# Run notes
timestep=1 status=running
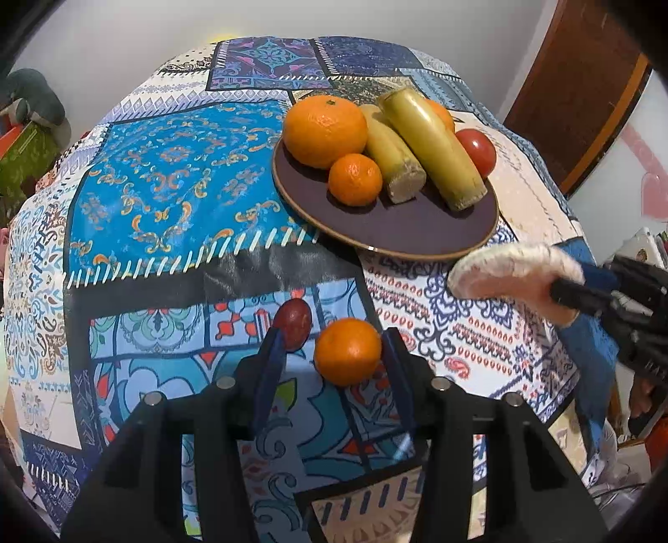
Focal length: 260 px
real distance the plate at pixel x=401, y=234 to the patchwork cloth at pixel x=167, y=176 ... 19.5 cm
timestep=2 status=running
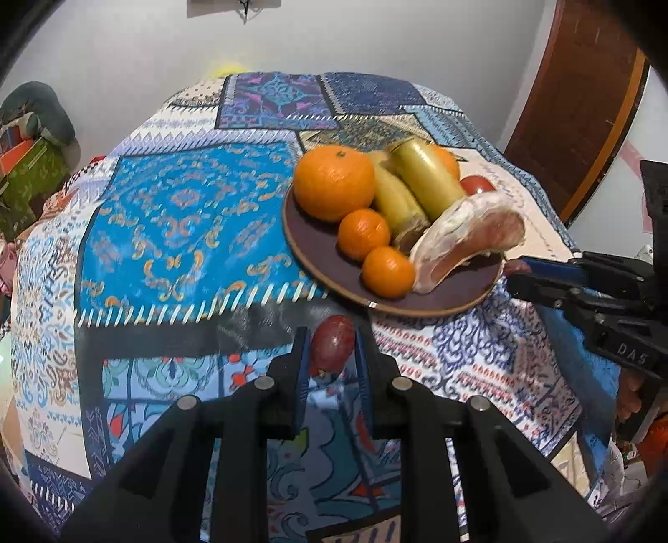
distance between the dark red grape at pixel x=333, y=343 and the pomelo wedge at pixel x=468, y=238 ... 11.2 cm
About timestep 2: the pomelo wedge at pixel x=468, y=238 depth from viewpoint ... 15.4 cm
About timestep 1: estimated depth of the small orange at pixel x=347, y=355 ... 10.5 cm
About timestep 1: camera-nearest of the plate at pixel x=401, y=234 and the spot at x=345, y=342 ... the spot at x=345, y=342
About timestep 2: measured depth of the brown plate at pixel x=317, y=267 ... 16.7 cm
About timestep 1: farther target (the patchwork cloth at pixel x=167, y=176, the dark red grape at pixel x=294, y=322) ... the patchwork cloth
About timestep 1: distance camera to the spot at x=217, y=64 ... 29.0 cm
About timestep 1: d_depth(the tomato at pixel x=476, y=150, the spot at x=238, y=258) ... 2.7 cm
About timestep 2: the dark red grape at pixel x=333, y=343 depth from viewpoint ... 11.1 cm
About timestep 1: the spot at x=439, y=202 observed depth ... 19.8 cm
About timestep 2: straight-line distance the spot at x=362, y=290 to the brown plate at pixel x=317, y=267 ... 3.2 cm
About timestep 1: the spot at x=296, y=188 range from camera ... 17.6 cm
